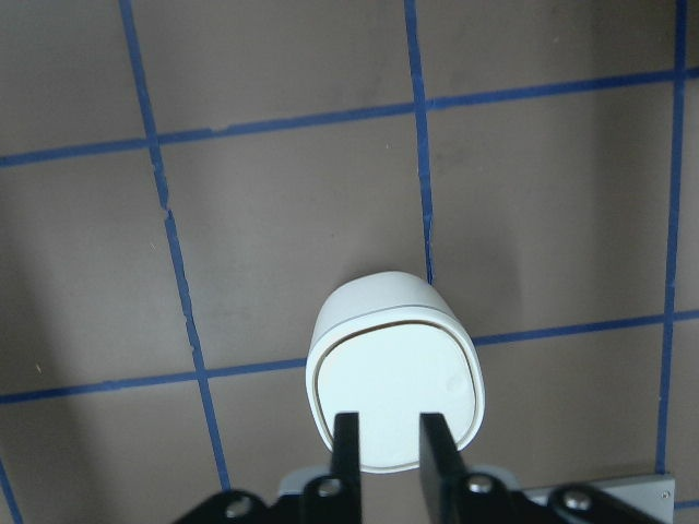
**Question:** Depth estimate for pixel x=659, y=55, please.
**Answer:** 44.0cm

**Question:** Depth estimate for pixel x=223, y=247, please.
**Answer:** 47.9cm

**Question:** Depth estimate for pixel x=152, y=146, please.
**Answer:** 45.2cm

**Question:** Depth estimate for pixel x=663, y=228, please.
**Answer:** 48.4cm

